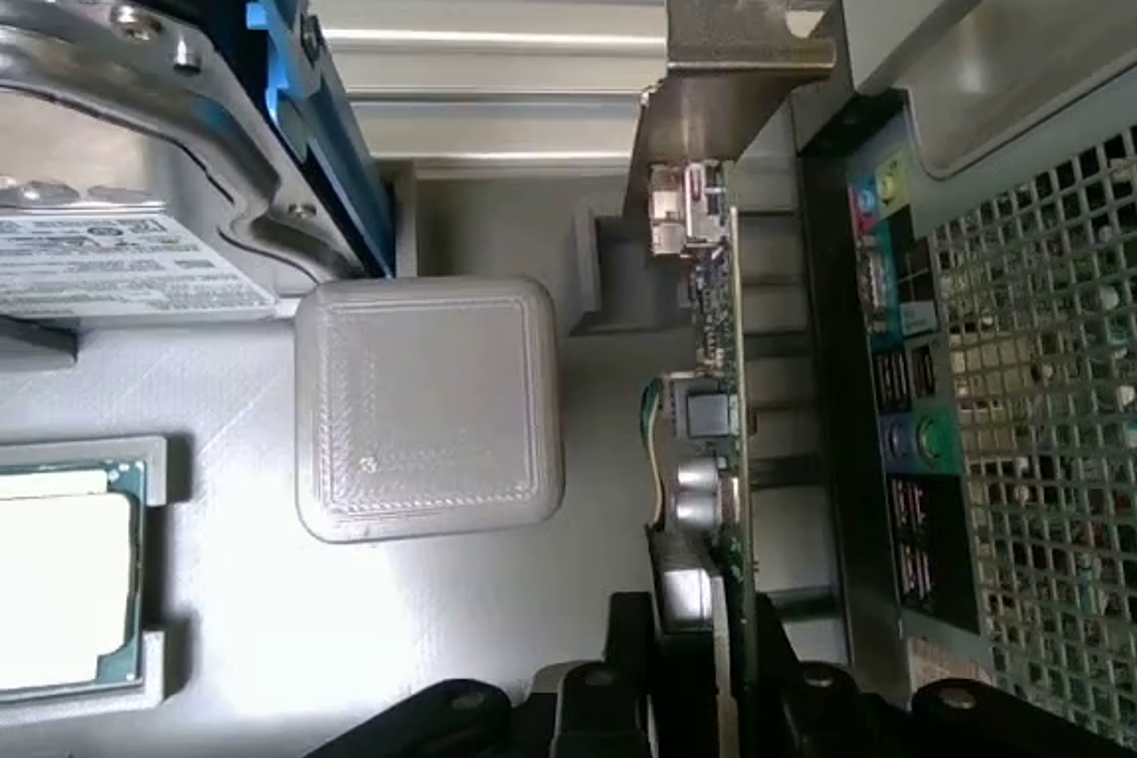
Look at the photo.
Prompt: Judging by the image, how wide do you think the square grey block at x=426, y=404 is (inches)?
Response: Roughly 1.1 inches.

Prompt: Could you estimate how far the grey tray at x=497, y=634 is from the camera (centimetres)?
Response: Roughly 21.3 centimetres.

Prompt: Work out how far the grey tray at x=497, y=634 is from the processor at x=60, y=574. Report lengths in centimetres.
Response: Roughly 10.8 centimetres.

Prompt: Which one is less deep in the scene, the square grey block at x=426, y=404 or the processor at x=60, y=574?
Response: The square grey block.

